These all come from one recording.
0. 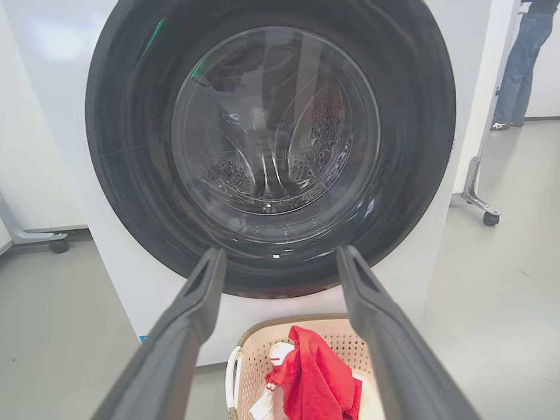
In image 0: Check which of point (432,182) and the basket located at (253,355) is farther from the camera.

The basket located at (253,355).

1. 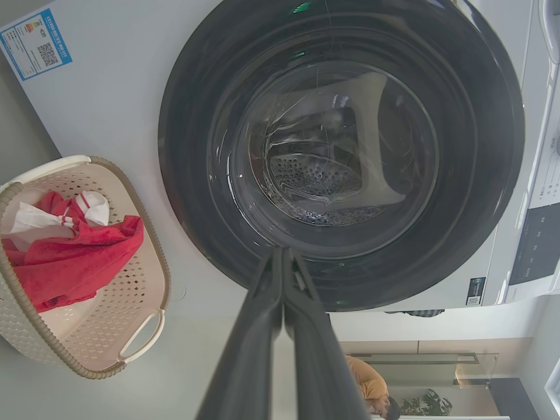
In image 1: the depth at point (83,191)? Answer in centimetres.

Approx. 33.2 cm.

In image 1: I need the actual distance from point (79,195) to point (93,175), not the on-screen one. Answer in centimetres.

Approx. 3.0 cm.

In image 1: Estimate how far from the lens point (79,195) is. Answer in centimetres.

Approx. 32.9 cm.

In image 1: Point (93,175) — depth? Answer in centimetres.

Approx. 32.5 cm.

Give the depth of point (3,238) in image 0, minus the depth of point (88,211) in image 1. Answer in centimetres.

56.7 cm.

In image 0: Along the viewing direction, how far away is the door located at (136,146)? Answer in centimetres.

Approx. 34.3 cm.

